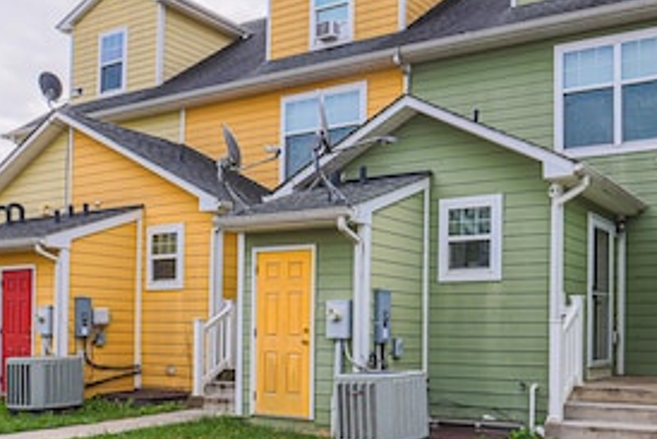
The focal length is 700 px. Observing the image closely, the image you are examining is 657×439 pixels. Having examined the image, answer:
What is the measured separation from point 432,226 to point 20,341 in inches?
311

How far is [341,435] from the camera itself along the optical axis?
7.65m

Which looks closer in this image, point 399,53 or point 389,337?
point 389,337

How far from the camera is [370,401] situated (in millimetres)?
7512

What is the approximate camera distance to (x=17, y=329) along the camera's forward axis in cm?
1338

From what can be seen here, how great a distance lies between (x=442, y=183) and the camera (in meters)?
9.70

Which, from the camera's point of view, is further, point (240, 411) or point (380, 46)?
point (380, 46)

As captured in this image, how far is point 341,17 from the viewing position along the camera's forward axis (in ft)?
46.7

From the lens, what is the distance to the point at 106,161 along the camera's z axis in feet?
48.3

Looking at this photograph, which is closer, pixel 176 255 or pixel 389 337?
pixel 389 337

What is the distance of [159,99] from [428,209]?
26.9 feet

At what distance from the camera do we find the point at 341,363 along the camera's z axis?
9.05m

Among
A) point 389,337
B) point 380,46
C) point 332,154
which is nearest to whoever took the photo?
point 389,337

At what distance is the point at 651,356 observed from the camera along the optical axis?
29.9 ft

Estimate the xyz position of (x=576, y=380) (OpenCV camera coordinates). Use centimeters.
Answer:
(309, 198, 811)

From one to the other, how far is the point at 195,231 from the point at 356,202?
197 inches

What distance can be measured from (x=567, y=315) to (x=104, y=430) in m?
6.27

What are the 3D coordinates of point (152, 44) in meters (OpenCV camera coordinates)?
(-3.75, -3.79, 17.67)

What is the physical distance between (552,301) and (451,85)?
493 centimetres

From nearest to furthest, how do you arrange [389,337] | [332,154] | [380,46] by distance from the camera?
[389,337] < [332,154] < [380,46]

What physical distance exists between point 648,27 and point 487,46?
2564mm

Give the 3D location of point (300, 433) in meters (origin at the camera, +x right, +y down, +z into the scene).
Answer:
(-0.35, 2.86, 9.22)

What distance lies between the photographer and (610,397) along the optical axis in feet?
25.8
